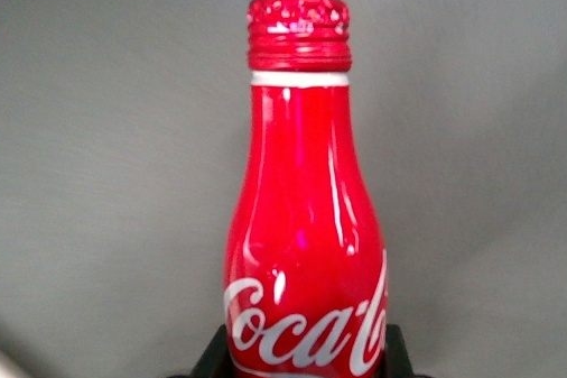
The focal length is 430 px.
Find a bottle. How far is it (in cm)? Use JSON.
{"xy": [305, 267], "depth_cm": 10.7}
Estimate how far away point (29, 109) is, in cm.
20.8
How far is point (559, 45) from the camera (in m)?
0.213
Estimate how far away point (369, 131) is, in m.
0.217
